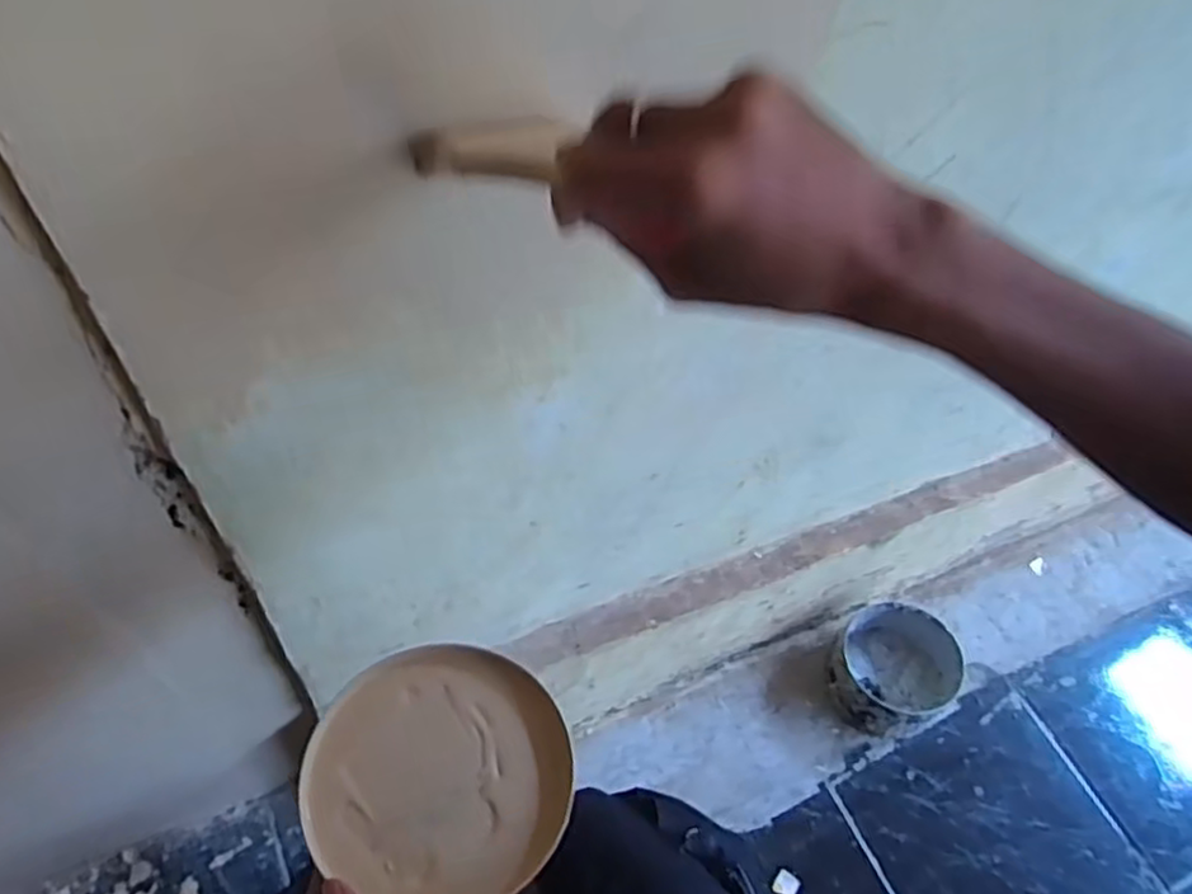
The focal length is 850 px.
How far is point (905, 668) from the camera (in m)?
1.029
